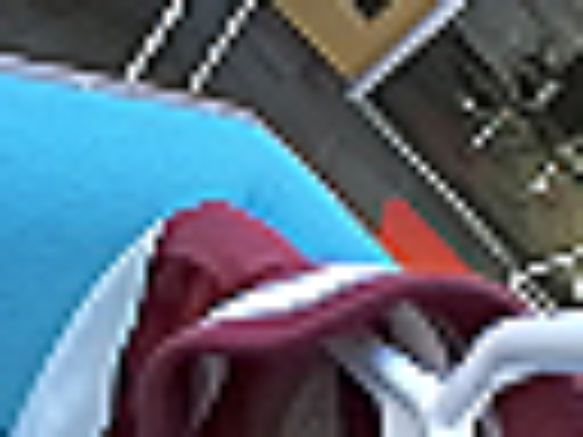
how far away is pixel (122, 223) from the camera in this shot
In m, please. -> 0.616 metres, roughly.
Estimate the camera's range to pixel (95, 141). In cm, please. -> Roughly 57.0 centimetres from the viewpoint.
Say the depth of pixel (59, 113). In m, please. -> Approximately 0.543 metres.
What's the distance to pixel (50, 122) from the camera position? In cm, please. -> Estimated at 53.4 centimetres.
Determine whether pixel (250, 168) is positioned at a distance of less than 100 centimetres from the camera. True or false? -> True
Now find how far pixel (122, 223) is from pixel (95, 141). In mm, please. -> About 73 millimetres.
